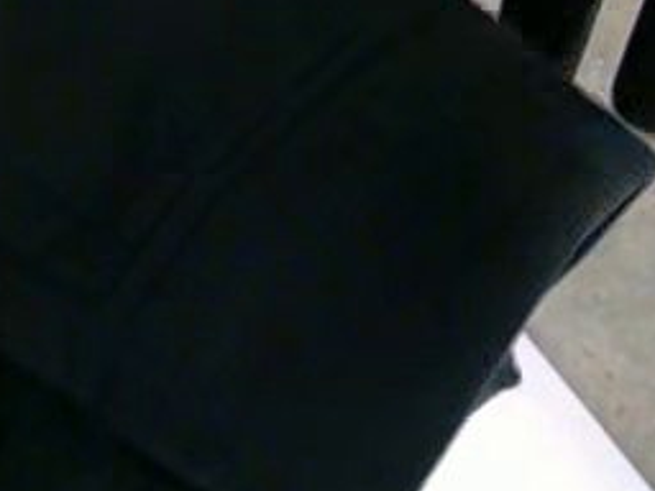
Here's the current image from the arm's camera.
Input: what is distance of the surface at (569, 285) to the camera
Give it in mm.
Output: The camera sees the surface at (569, 285) at a depth of 676 millimeters.
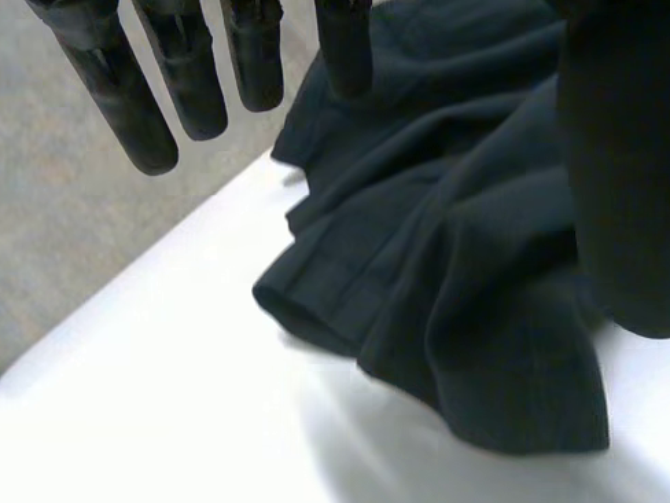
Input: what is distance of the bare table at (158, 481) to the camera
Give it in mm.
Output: The camera sees the bare table at (158, 481) at a depth of 319 millimeters.
